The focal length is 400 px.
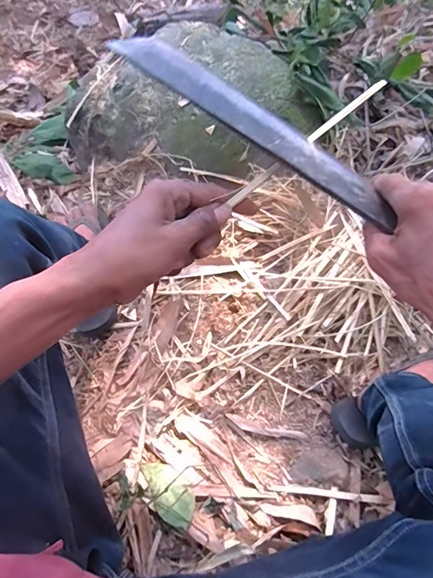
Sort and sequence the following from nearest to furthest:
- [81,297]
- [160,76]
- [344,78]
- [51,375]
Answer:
[81,297] < [160,76] < [51,375] < [344,78]

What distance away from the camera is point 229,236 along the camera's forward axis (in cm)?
77.7

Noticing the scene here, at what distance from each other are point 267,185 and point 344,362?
0.365m

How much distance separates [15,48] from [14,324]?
1612 millimetres

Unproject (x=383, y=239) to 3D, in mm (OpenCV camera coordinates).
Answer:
(118, -35, 280)

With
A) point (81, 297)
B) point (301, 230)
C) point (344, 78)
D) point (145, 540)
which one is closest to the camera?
point (81, 297)

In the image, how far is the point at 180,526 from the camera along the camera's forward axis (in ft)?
1.812

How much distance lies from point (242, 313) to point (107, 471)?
33.3 centimetres

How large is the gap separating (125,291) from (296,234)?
21.50 inches

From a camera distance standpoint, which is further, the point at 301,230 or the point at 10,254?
the point at 301,230

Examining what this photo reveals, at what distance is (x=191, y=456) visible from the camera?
61.1 centimetres

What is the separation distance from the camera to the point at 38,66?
1.431m

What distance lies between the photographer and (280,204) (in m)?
0.771

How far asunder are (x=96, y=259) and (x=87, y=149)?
69.4 cm

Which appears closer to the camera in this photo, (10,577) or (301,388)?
(10,577)

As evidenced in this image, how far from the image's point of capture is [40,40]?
4.889 ft

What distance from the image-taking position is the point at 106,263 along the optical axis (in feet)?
0.822

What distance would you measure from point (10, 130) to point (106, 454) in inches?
39.11

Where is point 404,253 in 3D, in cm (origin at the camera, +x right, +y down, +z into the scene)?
(12.3, -2.3, 25.8)

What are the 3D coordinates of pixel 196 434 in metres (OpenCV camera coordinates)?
(-0.032, 0.230, 0.626)

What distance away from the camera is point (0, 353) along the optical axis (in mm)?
259

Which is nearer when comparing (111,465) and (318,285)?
(111,465)

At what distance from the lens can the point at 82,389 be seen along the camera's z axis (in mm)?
668
